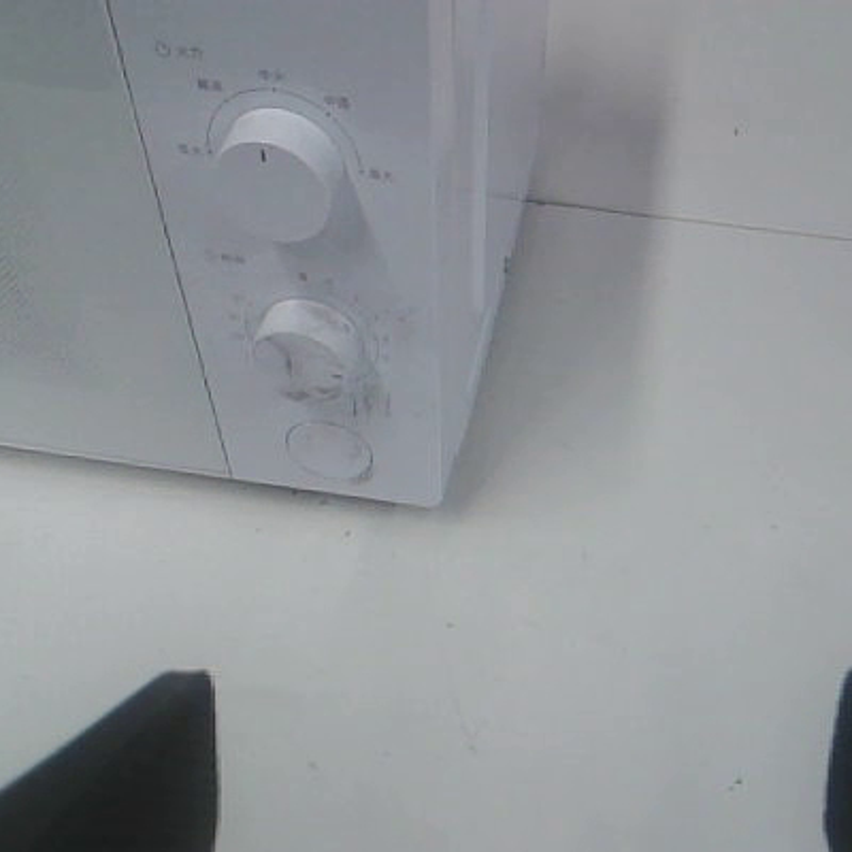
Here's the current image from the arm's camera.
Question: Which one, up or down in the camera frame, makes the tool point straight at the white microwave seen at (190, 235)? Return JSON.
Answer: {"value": "up"}

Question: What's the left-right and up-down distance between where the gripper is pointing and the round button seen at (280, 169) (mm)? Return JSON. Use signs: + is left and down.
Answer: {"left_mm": 67, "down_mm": -43}

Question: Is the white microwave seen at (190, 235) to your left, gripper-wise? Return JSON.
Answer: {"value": true}

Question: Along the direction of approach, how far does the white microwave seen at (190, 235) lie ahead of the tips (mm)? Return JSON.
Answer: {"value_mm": 262}

